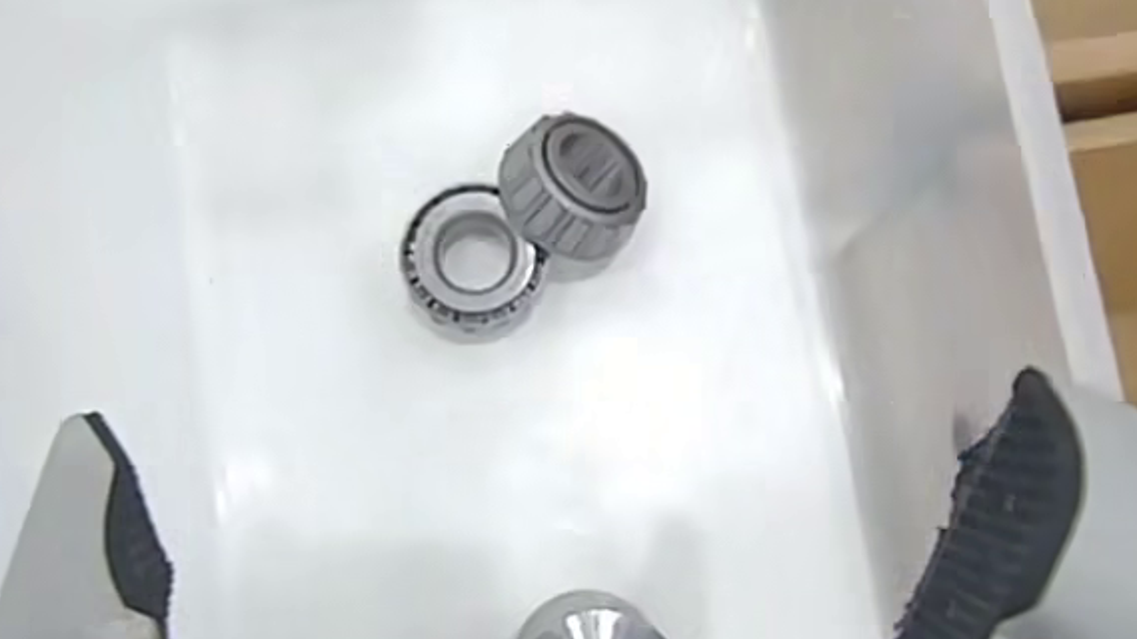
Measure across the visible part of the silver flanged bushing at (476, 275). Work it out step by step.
Real size ≈ 3.8 cm
Edges: (424, 206), (514, 326)
Size in pixels = √((514 − 424)² + (326 − 206)²) = 150 px
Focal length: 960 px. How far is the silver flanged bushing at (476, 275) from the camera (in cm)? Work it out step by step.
Depth = focal length × real size / size in pixels = 960 × 3.8 / 150 = 24.3 cm
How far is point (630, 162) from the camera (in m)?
0.241
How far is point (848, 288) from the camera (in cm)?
25.0
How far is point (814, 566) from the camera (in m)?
0.247
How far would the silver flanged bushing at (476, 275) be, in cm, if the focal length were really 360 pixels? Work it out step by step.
Depth = focal length × real size / size in pixels = 360 × 3.8 / 150 = 9.1 cm
